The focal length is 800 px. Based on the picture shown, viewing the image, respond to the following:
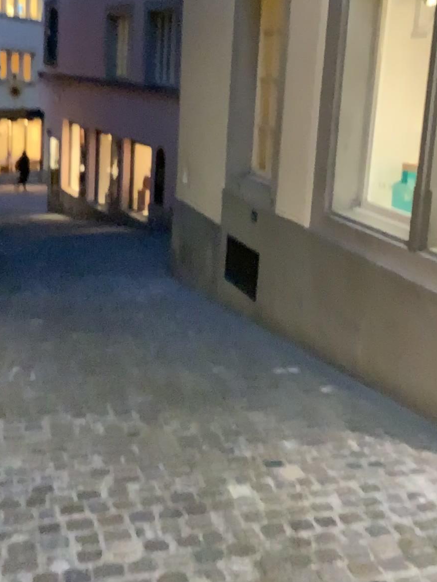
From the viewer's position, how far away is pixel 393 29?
4.41m

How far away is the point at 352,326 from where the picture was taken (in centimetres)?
473

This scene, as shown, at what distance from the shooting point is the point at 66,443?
11.9ft

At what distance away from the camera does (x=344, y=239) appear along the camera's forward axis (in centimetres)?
483

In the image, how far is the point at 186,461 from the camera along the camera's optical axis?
344cm

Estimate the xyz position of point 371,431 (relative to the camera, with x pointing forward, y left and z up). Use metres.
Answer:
(3.84, -0.72, -0.66)

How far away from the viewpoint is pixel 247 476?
10.8 feet

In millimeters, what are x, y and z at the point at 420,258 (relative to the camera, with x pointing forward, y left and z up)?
(4133, -1044, 165)

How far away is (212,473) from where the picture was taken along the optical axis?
3328 mm

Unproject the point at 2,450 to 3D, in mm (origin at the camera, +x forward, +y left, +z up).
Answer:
(3541, 920, -677)

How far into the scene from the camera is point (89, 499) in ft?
10.0

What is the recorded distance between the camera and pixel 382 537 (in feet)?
9.15
